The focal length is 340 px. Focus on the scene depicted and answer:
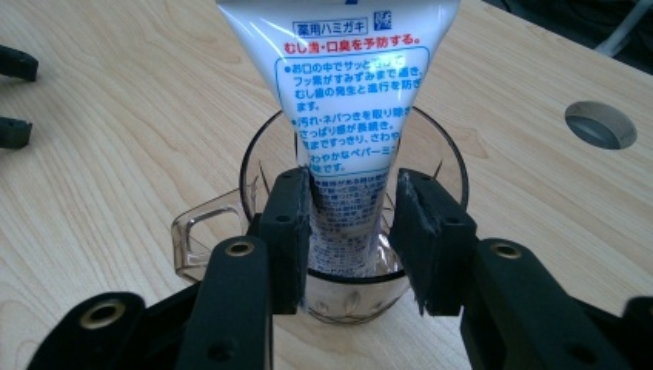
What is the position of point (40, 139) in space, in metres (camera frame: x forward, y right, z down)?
(0.257, -0.220, -0.035)

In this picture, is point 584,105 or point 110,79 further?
point 110,79

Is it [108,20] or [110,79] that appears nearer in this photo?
[110,79]

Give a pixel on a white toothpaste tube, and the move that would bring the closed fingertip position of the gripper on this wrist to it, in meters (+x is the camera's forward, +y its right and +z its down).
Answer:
(347,100), offset (-0.037, -0.004, -0.025)

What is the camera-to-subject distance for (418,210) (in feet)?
0.272

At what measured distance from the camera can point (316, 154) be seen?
0.265ft

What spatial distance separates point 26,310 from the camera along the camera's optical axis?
0.189 meters

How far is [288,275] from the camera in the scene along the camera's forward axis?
0.242ft

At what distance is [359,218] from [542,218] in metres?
0.179

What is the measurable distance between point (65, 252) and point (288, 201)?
0.204 meters

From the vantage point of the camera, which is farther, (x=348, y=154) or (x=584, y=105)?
(x=584, y=105)

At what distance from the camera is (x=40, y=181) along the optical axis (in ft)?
0.776

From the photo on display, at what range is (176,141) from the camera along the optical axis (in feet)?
0.830

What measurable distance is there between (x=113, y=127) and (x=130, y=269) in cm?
12.5

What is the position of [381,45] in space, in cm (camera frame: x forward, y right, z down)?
(7.2, 1.2, -3.0)

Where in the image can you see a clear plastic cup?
(208, 232)

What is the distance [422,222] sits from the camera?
0.079 m

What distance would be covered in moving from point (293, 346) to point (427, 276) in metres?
0.125

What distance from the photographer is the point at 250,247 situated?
0.069m
